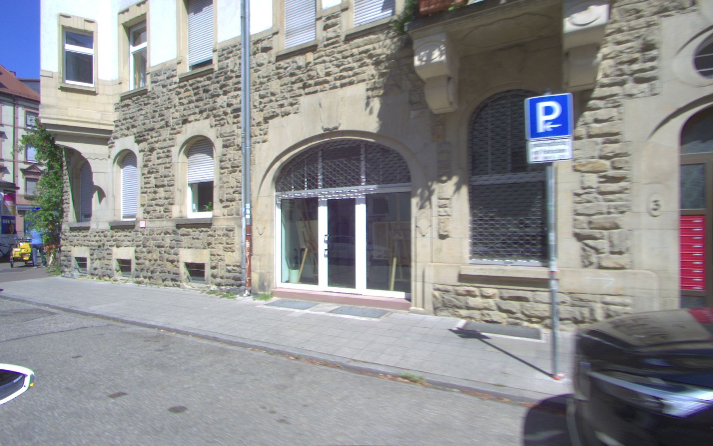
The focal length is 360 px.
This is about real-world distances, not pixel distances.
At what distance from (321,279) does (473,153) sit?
3997mm

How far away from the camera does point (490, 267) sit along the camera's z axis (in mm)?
6017

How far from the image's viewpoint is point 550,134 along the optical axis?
385 cm

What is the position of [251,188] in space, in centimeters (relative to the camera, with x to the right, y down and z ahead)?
(-245, -91, 850)

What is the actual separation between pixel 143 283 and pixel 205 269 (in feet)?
8.71

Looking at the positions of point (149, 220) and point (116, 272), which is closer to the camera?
point (149, 220)

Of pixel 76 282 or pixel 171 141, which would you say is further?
pixel 76 282

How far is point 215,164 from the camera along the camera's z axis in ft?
30.2

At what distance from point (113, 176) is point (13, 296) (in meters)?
4.03

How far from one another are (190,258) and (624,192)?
30.3 ft

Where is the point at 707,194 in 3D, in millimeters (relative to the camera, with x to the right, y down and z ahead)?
(4733, -464, 4926)

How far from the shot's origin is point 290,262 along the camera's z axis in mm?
9448

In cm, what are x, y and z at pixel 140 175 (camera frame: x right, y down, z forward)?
(-633, -151, 1064)

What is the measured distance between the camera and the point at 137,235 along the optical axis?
34.9ft

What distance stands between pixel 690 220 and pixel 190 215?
34.0 feet

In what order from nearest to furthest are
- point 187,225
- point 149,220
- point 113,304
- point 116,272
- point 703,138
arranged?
point 703,138
point 113,304
point 187,225
point 149,220
point 116,272

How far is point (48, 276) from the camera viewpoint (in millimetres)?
12466

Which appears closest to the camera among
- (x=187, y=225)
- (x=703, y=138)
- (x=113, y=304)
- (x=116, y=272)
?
(x=703, y=138)

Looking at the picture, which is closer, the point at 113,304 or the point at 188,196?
the point at 113,304

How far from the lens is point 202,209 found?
11.4 m

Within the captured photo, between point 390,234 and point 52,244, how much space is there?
42.8 ft

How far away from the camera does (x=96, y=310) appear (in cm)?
747

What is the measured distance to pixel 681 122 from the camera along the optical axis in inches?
192
